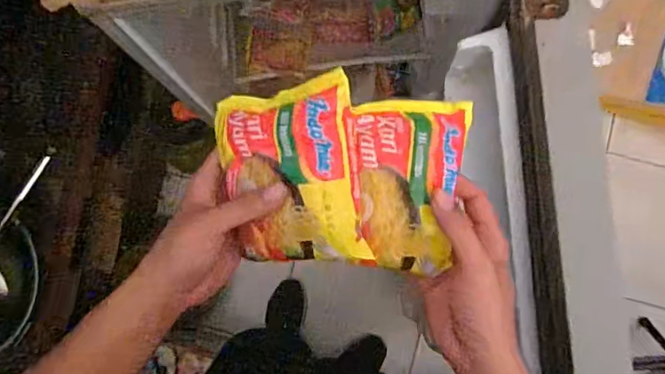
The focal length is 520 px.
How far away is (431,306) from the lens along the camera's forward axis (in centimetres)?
40.8

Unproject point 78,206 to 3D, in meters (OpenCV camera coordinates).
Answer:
(-0.516, 0.039, 1.051)

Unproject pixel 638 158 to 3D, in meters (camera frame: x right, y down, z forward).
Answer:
(0.858, -0.078, 1.447)

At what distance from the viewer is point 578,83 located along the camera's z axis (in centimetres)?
112.5

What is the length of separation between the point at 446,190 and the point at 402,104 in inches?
2.87

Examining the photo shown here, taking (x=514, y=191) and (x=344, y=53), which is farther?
(x=344, y=53)

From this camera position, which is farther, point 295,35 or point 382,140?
point 295,35

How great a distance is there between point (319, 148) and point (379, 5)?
2.606 ft

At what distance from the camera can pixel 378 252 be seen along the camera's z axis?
1.320ft

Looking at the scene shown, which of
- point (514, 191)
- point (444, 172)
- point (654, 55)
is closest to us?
point (444, 172)

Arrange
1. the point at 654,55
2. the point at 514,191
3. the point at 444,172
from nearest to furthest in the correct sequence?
the point at 444,172 < the point at 514,191 < the point at 654,55

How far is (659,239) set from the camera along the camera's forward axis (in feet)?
4.78

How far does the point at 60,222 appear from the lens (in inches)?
40.45

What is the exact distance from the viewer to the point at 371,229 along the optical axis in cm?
39.6

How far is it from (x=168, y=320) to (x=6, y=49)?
66.8cm

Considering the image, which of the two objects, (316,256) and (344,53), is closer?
(316,256)

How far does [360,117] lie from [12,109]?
2.502 feet

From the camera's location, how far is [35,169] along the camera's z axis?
37.38 inches

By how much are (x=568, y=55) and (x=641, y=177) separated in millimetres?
563

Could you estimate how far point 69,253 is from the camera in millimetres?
1057

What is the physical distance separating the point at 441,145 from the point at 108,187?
91.6 centimetres

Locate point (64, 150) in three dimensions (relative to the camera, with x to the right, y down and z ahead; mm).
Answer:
(-522, -72, 1006)

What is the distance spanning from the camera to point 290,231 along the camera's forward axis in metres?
0.38
